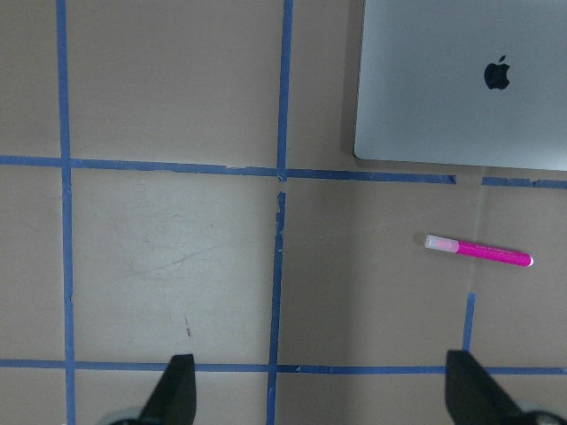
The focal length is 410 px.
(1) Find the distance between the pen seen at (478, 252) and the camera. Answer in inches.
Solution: 19.1 inches.
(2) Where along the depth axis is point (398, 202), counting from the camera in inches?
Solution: 19.0 inches.
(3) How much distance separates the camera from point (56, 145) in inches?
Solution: 17.8 inches.
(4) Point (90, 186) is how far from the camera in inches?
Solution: 18.1 inches.
